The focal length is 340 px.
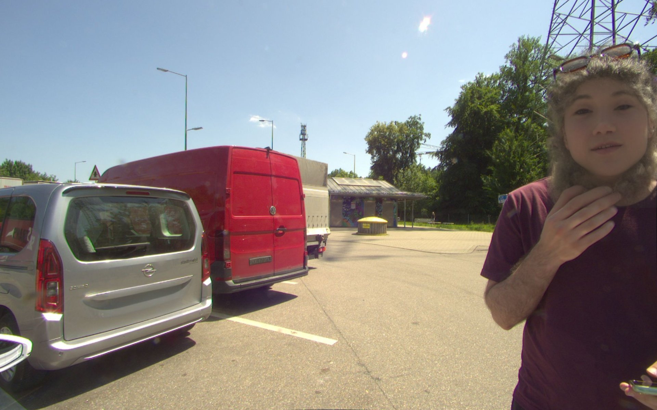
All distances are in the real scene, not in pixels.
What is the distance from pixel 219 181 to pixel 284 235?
4.62 feet

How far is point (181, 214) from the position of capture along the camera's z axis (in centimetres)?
387

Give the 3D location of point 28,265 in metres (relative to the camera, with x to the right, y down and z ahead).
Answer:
(-2.44, 0.43, 2.73)

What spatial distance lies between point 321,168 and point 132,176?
4587mm

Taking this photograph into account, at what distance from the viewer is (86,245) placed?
3.03 metres

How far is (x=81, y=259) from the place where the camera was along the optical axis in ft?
9.31

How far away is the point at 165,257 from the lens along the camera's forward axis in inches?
136

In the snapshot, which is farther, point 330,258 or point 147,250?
point 330,258

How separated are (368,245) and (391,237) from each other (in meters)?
4.13

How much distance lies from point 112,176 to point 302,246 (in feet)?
14.9

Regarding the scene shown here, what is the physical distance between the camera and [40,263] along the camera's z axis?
2.68 meters

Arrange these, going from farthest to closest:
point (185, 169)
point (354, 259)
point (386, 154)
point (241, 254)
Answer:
1. point (386, 154)
2. point (354, 259)
3. point (185, 169)
4. point (241, 254)

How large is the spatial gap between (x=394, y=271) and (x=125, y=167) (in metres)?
6.72

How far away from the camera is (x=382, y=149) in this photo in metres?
62.2

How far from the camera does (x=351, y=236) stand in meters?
20.1

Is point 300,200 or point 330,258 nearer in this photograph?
point 300,200

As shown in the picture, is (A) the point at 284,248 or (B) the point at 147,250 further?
(A) the point at 284,248

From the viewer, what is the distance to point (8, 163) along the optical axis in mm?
66154

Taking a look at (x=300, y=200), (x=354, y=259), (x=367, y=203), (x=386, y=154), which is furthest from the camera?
(x=386, y=154)

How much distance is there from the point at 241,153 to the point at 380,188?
26.2m

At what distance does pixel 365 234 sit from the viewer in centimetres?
2087

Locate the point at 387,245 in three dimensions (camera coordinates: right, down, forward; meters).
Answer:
(2.81, 1.56, 16.11)

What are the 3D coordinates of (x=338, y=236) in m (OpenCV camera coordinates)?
(0.61, 1.50, 20.33)
